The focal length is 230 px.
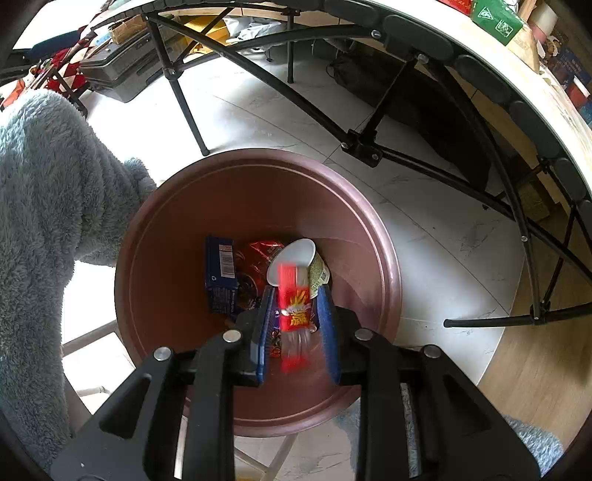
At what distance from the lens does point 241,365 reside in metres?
0.07

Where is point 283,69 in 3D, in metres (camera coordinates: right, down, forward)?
(-0.052, -0.655, 0.711)

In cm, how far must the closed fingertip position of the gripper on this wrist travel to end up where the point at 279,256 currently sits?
21.6

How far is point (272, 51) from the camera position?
29.72 inches

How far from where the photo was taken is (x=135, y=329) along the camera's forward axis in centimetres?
15.7

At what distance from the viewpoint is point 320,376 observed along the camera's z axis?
20.3cm

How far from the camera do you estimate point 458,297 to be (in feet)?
1.60

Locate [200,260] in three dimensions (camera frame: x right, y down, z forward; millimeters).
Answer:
(-128, 31, 286)

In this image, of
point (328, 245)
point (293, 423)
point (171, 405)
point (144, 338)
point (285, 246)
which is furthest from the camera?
point (285, 246)

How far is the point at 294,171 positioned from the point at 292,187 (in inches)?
1.07

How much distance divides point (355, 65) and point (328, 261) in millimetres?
776

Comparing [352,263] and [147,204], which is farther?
[352,263]

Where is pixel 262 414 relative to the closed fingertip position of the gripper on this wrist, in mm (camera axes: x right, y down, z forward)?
(-31, 120, 26)

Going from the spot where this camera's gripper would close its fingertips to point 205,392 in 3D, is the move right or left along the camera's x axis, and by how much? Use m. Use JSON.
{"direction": "left", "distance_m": 0.026}

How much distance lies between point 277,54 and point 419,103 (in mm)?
614

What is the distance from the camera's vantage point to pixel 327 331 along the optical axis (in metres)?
0.09

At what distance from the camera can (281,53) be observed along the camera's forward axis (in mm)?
748

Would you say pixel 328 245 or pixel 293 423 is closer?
pixel 293 423

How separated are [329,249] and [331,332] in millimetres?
223

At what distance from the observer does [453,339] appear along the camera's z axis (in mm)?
458

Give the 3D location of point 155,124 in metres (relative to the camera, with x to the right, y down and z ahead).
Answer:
(-0.520, -0.415, 0.647)

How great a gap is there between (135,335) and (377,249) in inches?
9.13

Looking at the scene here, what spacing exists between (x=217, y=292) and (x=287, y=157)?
0.18 metres

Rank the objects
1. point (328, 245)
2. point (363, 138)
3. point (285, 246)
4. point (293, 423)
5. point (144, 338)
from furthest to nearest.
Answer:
1. point (285, 246)
2. point (328, 245)
3. point (363, 138)
4. point (144, 338)
5. point (293, 423)

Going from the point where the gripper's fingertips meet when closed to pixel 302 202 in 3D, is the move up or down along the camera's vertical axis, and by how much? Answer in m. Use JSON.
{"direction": "up", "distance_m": 0.075}

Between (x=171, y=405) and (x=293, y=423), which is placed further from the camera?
(x=293, y=423)

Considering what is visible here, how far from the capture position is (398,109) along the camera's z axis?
613 mm
